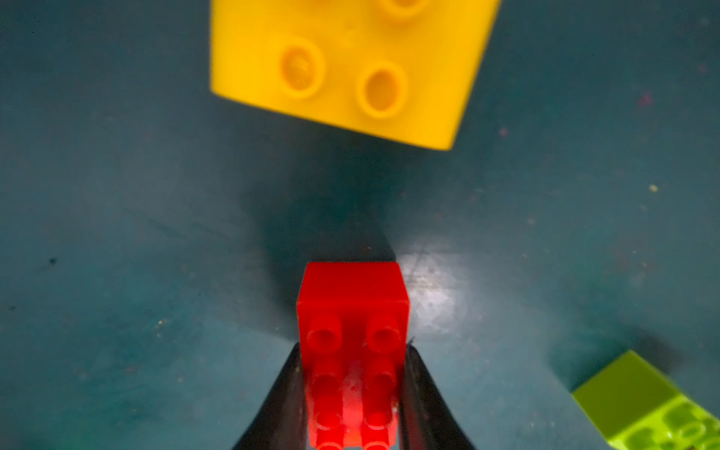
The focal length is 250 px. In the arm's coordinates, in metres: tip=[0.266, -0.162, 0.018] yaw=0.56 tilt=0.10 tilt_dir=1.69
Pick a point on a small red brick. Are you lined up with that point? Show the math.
Small red brick: at (352, 296)
Where the gripper would land: (356, 360)
Offset right in the picture ≈ -0.002 m
Offset up in the picture ≈ 0.035 m
Picture right, in the arm's axes = (cos(yaw), sin(yaw)) = (cos(0.56), sin(0.56)) = (0.847, 0.531)
Picture up, in the arm's axes = (-sin(yaw), cos(yaw)) = (-0.531, 0.847)
Move = offset right * picture right + offset up * picture up = -0.002 * (0.847, 0.531) + 0.035 * (-0.531, 0.847) = (-0.020, 0.029) m
New position = tip + move = (0.266, -0.162) + (-0.020, 0.029) = (0.246, -0.133) m
Distance to move = sqrt((-0.020)^2 + 0.029^2) = 0.035 m
Lined up (within 0.02 m)? 0.035 >= 0.02, so no
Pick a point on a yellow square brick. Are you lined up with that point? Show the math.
Yellow square brick: at (351, 66)
Where the gripper would land: (356, 360)
Offset right in the picture ≈ -0.002 m
Offset up in the picture ≈ 0.090 m
Picture right, in the arm's axes = (cos(yaw), sin(yaw)) = (cos(0.56), sin(0.56)) = (0.847, 0.531)
Picture up, in the arm's axes = (-sin(yaw), cos(yaw)) = (-0.531, 0.847)
Move = offset right * picture right + offset up * picture up = -0.002 * (0.847, 0.531) + 0.090 * (-0.531, 0.847) = (-0.049, 0.075) m
New position = tip + move = (0.266, -0.162) + (-0.049, 0.075) = (0.217, -0.087) m
Distance to move = sqrt((-0.049)^2 + 0.075^2) = 0.090 m
Lined up (within 0.02 m)? 0.090 >= 0.02, so no
